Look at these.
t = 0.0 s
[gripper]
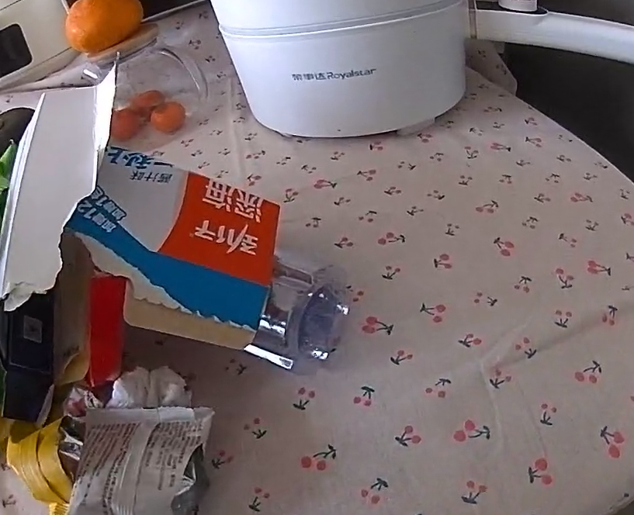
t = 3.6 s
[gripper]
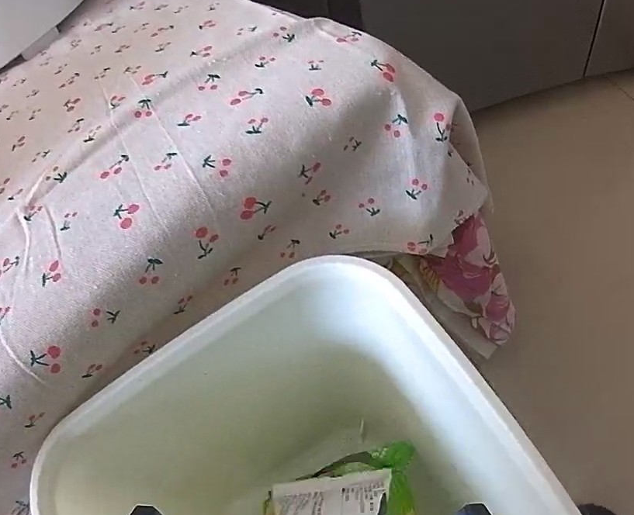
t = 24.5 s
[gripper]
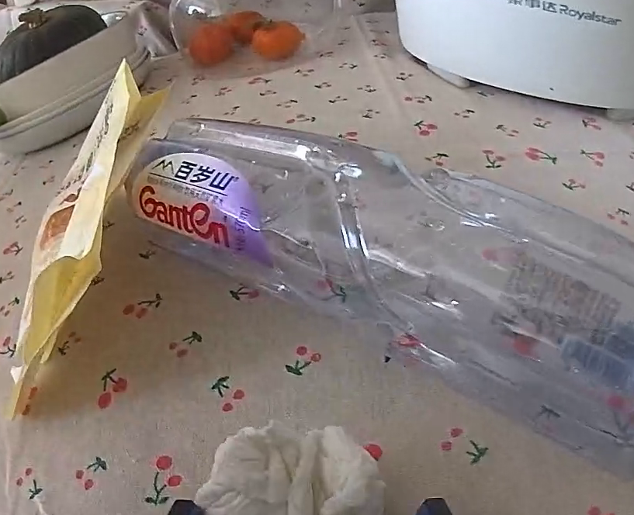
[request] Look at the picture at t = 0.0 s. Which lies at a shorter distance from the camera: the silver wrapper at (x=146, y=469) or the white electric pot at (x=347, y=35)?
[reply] the silver wrapper
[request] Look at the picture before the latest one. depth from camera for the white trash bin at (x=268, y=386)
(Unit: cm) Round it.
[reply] 29 cm
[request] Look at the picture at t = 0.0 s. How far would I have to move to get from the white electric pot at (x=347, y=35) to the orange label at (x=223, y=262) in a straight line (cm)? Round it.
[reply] 22 cm
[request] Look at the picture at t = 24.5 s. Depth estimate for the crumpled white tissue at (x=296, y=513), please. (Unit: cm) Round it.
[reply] 10 cm
